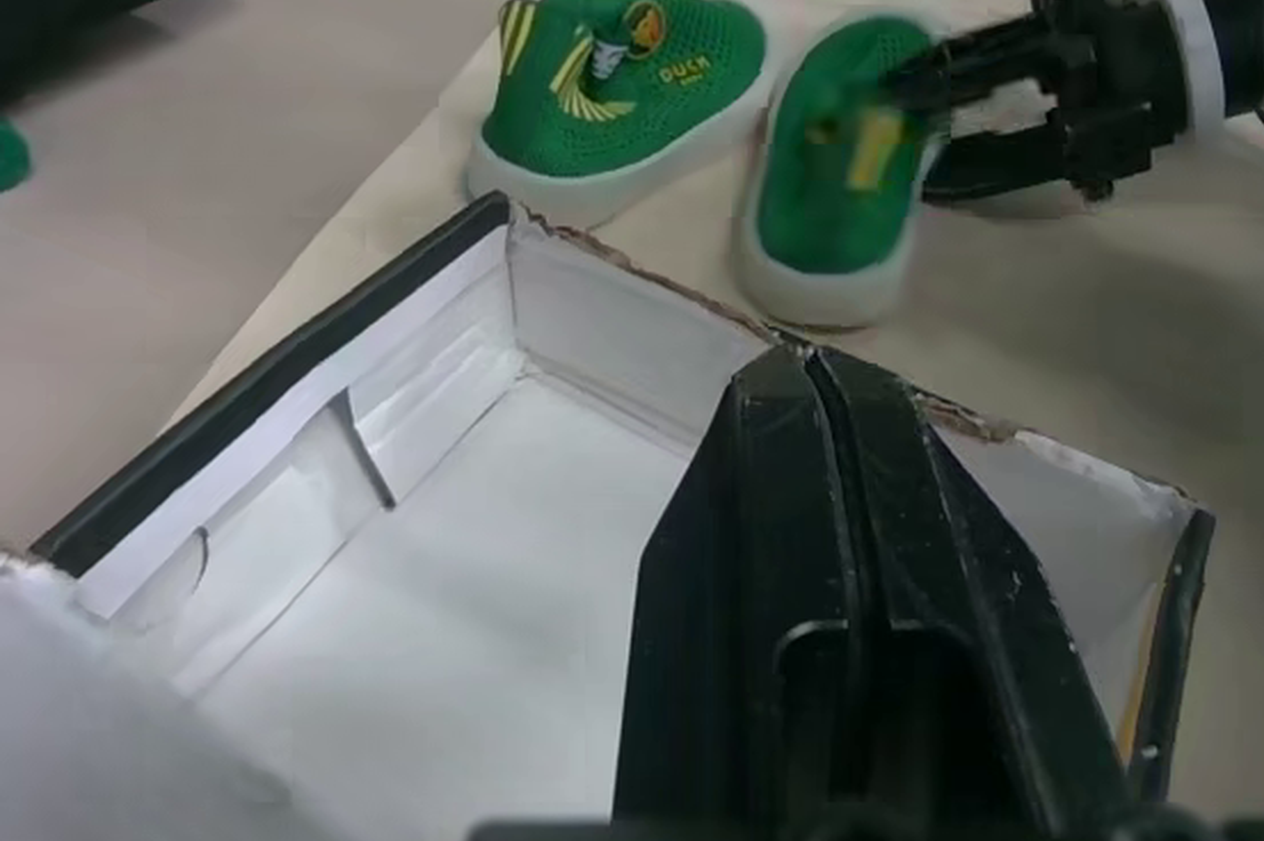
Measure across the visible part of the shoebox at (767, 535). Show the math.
Actual span ≈ 21.5 cm
Endpoints: (46, 535), (1208, 535)
Apparent span = 1208 - 46 = 1162 px
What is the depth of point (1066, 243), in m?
0.35
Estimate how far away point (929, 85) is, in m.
0.33
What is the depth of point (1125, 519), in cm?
18.1
